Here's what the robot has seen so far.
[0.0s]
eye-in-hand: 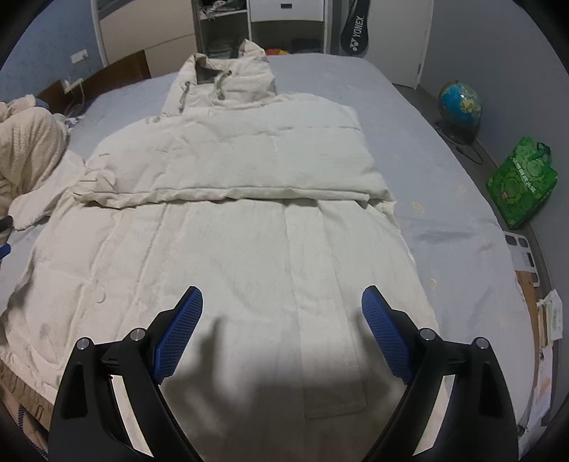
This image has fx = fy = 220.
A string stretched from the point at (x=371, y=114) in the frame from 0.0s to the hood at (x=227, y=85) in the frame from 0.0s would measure 29.9 cm.
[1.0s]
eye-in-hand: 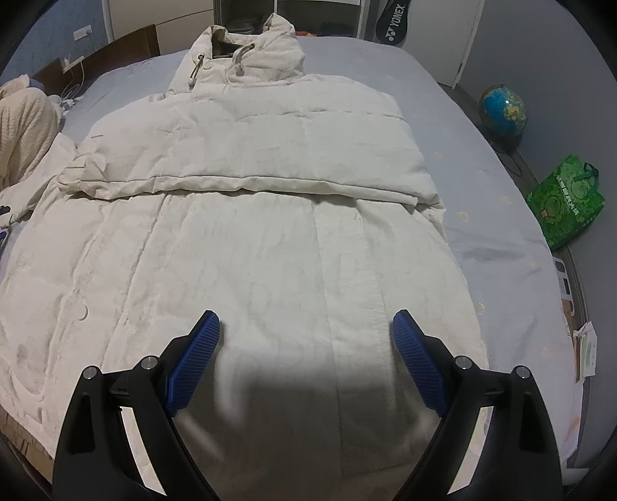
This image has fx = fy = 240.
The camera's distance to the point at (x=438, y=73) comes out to 138.9 cm.
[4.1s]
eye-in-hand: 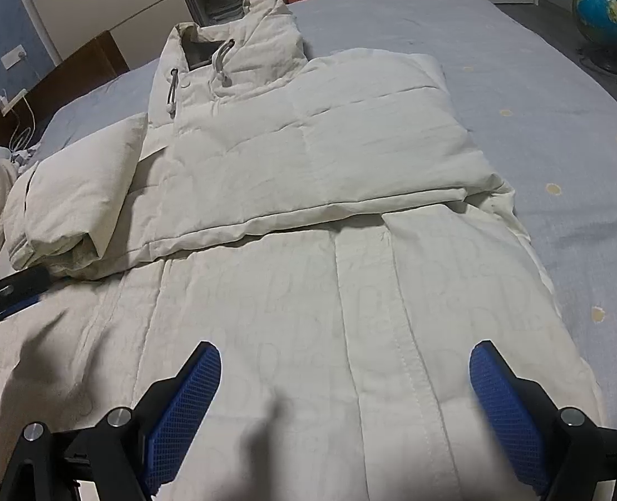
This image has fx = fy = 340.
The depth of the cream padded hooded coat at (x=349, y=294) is 17.5 cm.
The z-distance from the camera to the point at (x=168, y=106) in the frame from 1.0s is 28.4 cm.
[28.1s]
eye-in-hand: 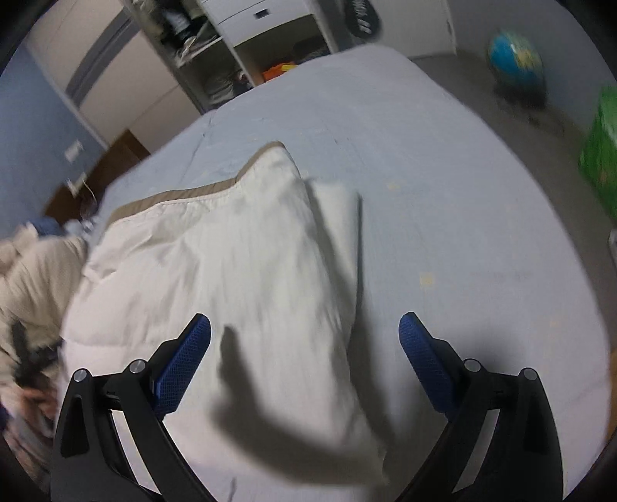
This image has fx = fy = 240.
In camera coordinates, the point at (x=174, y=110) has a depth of 114.7 cm.
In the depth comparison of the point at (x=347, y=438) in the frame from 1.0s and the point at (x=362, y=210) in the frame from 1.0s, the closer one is the point at (x=347, y=438) in the frame from 1.0s.
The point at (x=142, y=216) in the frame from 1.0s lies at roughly 17.7 cm from the camera.
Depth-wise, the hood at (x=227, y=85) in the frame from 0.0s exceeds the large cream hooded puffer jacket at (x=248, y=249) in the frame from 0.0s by 16.1 cm.
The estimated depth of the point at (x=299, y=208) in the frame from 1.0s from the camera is 17.9 cm.
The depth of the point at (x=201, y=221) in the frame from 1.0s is 17.1 cm.
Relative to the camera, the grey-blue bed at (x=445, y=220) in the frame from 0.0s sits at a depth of 22.7 cm.
